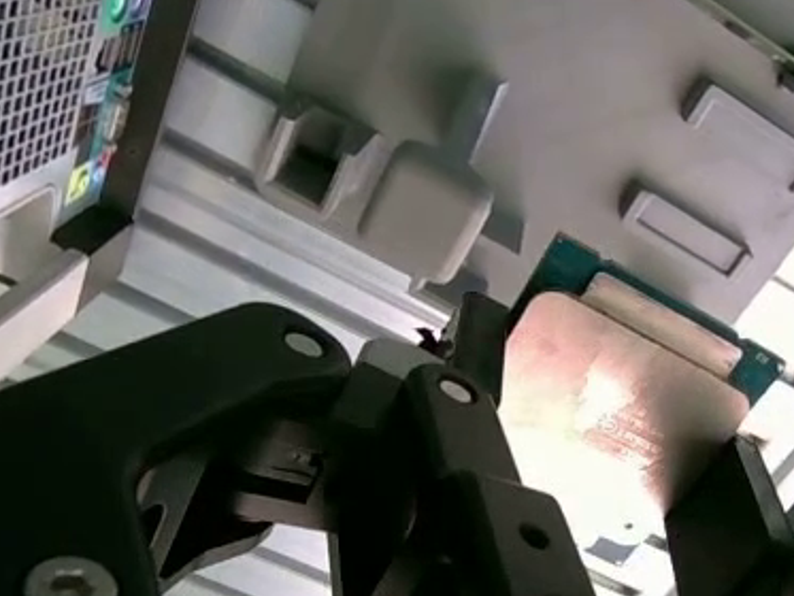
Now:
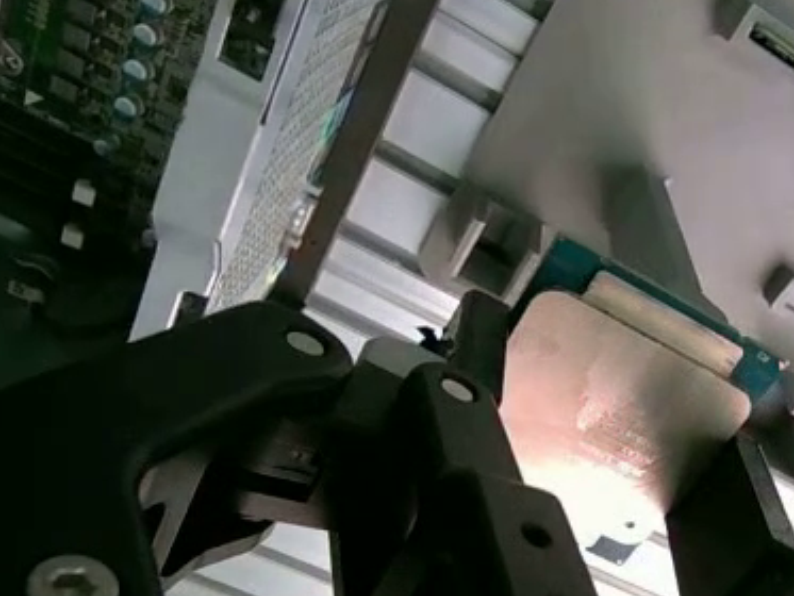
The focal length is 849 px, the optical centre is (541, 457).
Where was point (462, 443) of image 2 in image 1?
on the gripper
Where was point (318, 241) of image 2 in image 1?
[137, 150]
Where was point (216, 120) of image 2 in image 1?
out of view
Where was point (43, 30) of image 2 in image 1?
out of view
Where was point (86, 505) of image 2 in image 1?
on the gripper
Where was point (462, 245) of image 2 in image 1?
[274, 145]
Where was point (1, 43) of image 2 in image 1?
out of view
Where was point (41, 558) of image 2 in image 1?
on the gripper
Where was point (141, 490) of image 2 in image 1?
on the gripper
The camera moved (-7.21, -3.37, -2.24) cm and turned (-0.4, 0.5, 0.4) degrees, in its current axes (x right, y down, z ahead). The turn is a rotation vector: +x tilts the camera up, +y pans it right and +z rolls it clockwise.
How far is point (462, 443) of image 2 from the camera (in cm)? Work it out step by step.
In image 1: it moves with the camera, so can't triangulate
Depth ≈ 9.8 cm
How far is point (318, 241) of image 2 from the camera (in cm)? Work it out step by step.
In image 1: (137, 150)
Lens distortion: small
With the camera's turn undone = (137, 150) rotated by (0.4, -0.5, -0.4) degrees = (125, 145)
Parallax in x = 125 - 318 = -193 px
Pixels from centre = 125 - 541 = -416 px
Depth = (focal length × move right - pixels from centre × move ahead) / parallax = (849 × (-7.21) - (-416) × (-2.24)) / (-193) = (-6121.29 - 931.84) / (-193) = -7053.13 / (-193) = 36.5 cm
